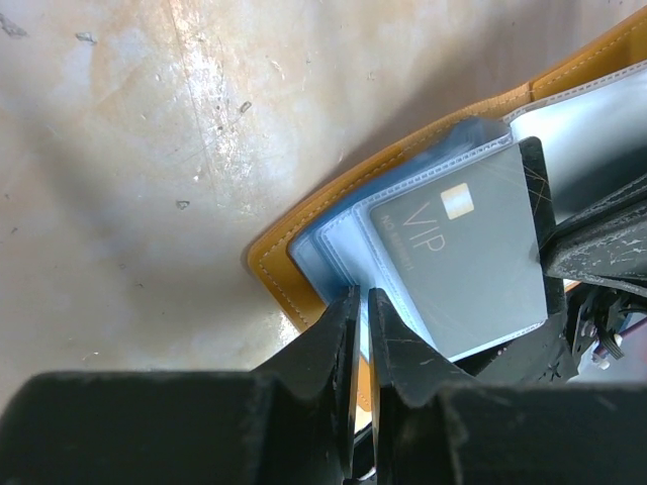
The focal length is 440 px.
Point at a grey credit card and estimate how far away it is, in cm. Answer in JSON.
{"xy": [455, 227], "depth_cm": 14.0}
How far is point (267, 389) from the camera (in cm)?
3.8
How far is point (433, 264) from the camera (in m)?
0.15
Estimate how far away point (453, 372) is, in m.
0.08
